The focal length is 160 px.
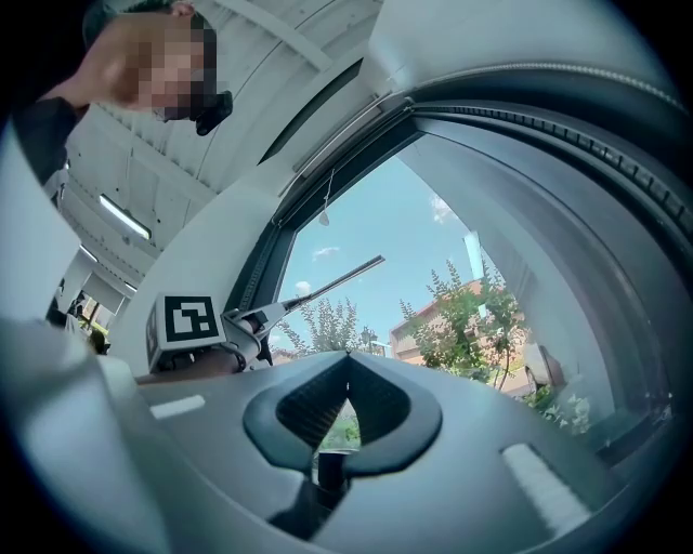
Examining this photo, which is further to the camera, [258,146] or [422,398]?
[258,146]

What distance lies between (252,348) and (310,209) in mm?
574

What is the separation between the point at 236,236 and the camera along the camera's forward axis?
52.0 cm

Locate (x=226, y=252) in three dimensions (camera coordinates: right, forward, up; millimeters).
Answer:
(-410, 469, 67)

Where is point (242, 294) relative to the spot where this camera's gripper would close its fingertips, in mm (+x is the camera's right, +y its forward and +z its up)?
(-319, 334, -13)

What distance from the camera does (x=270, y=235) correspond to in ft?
2.024

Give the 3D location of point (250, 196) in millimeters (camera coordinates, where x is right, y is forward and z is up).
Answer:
(-451, 638, 347)

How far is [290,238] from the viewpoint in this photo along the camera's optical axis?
67.7 centimetres

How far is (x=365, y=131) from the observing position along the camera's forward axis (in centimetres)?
41.4

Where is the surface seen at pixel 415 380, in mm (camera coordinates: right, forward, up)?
(31, 67, -52)

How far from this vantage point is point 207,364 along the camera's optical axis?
117mm

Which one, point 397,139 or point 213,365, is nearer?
point 213,365

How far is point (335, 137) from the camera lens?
1.944 feet

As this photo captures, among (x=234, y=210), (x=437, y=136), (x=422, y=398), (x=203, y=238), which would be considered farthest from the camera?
(x=234, y=210)

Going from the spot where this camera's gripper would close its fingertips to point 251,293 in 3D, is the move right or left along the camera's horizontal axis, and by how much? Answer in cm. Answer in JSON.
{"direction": "left", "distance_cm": 28.5}

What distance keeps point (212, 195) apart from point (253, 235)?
155.7 centimetres

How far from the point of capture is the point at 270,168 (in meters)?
0.836

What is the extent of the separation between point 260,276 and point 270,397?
50.8 centimetres

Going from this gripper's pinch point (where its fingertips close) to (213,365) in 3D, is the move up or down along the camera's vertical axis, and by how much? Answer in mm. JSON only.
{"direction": "down", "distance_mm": 37}

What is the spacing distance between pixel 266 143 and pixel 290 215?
963mm

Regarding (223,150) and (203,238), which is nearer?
(203,238)

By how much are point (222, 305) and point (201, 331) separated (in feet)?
1.179

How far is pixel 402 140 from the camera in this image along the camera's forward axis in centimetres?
43.3

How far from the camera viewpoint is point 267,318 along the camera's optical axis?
0.692ft

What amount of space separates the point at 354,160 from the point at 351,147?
0.043 m

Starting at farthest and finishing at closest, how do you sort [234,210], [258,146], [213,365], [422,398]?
[258,146] → [234,210] → [213,365] → [422,398]

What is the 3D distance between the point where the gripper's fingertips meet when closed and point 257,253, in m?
0.568
